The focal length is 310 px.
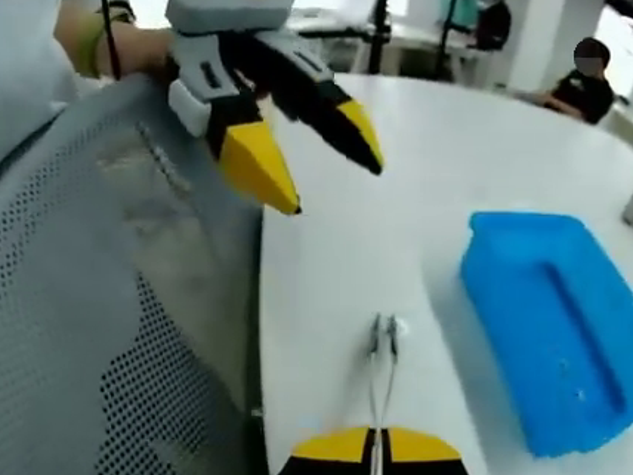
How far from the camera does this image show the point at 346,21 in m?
0.725

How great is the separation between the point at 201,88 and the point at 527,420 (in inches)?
10.19

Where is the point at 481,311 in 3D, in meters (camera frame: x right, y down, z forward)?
(0.112, 0.050, 0.189)

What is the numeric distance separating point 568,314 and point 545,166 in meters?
0.306

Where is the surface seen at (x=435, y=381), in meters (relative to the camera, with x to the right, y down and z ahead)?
(0.069, 0.086, 0.163)

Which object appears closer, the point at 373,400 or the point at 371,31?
the point at 373,400

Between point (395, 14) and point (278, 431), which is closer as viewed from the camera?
point (278, 431)

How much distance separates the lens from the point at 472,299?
0.203 m

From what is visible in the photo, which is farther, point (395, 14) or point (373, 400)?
point (395, 14)

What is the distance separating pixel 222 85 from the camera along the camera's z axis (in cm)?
14.9

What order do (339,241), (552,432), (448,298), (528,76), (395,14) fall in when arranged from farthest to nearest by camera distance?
1. (395,14)
2. (528,76)
3. (339,241)
4. (448,298)
5. (552,432)

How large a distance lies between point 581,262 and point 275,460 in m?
0.268

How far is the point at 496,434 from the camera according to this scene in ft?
0.438

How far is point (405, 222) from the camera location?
10.55 inches

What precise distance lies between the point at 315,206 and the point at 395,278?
0.337ft

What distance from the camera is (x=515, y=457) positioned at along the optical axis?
0.120 metres

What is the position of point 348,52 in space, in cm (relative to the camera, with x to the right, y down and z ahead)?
(15.7, -126.2, 186.3)

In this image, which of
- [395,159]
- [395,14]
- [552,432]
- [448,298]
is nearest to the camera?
[552,432]

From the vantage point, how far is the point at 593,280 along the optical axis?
0.175 metres

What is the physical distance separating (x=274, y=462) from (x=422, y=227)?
0.713 feet

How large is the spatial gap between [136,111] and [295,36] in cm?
12.0

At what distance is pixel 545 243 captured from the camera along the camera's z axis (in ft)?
0.702

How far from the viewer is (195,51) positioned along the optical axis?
14.8 centimetres
